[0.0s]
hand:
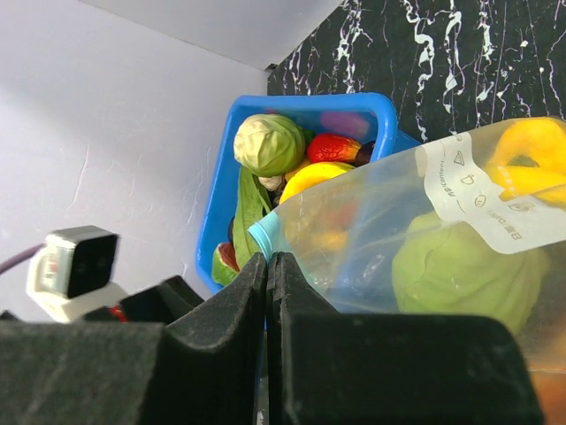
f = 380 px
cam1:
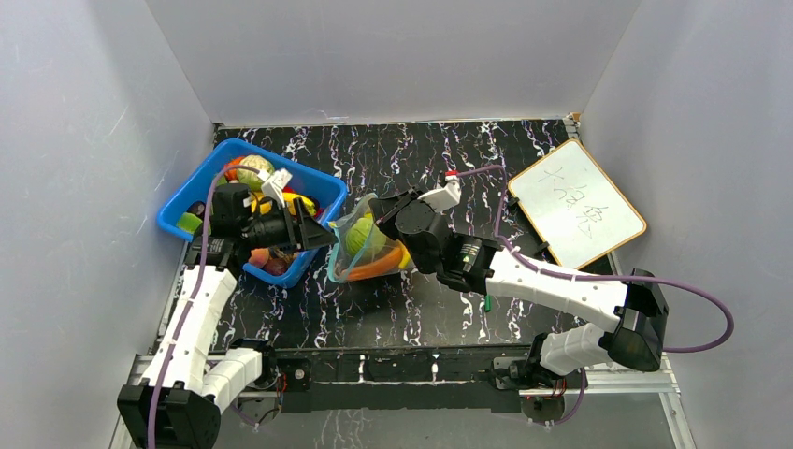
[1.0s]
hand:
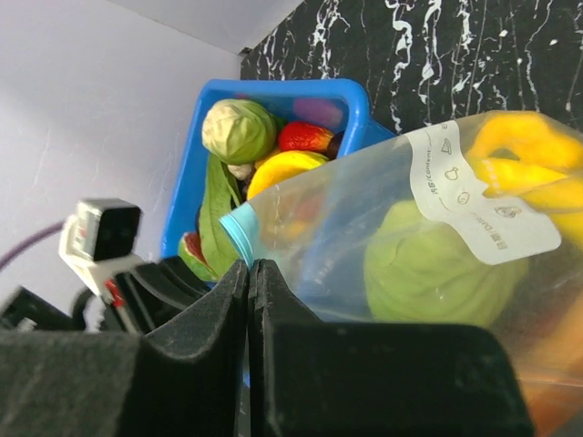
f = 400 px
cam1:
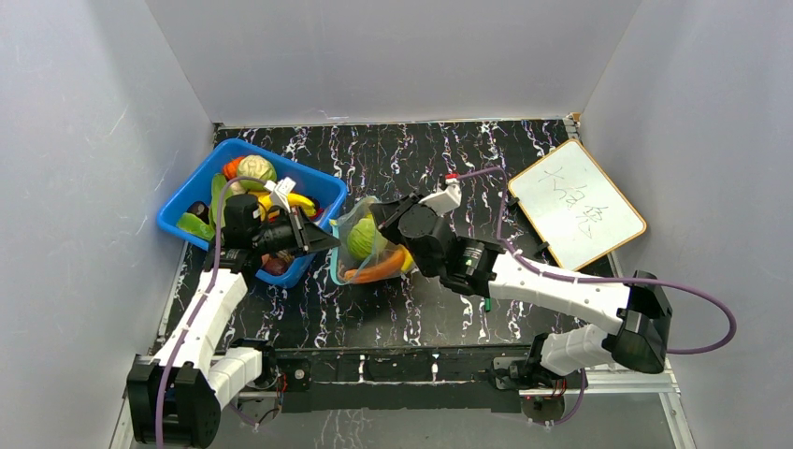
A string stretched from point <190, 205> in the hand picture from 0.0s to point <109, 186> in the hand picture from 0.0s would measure 141 mm.
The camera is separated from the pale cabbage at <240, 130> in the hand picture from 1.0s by 495 mm.
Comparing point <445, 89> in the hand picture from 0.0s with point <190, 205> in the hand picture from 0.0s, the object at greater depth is point <190, 205> in the hand picture from 0.0s.
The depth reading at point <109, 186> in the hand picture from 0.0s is 644 mm.
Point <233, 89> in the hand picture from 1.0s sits 532 mm from the camera.
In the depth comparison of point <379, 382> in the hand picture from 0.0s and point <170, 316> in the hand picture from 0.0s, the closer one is point <379, 382> in the hand picture from 0.0s.
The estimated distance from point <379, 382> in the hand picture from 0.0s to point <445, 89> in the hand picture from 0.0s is 466 mm.
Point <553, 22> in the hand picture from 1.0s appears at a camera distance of 341 mm.
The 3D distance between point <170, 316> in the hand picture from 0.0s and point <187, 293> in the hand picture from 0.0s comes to 22 mm.
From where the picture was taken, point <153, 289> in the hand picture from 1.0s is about 256 mm away.
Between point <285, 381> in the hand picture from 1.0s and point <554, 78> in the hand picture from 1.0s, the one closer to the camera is point <285, 381> in the hand picture from 1.0s.
